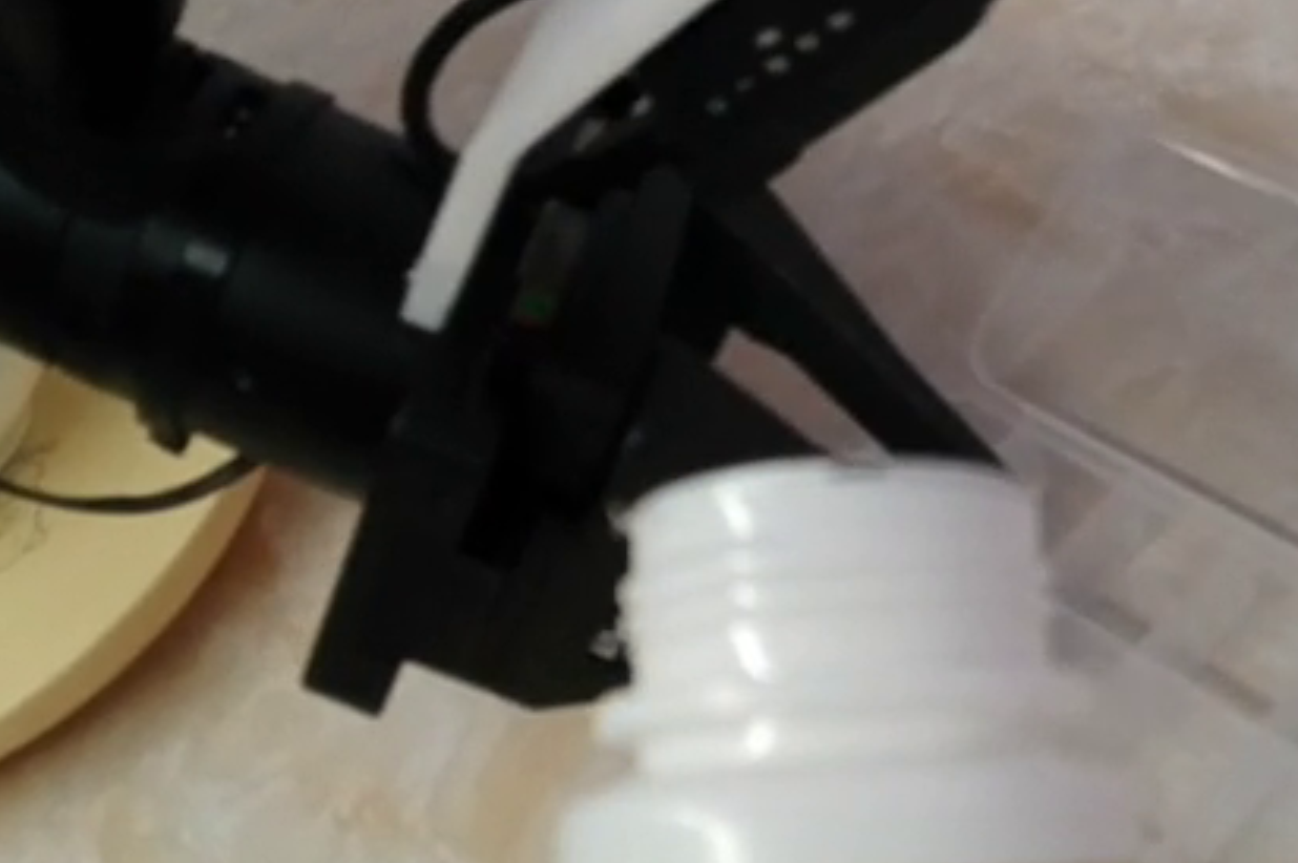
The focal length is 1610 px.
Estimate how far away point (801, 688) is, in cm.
7.9
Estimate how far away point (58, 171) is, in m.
0.213
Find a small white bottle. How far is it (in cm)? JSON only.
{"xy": [849, 795], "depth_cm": 7.5}
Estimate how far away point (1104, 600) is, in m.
0.291
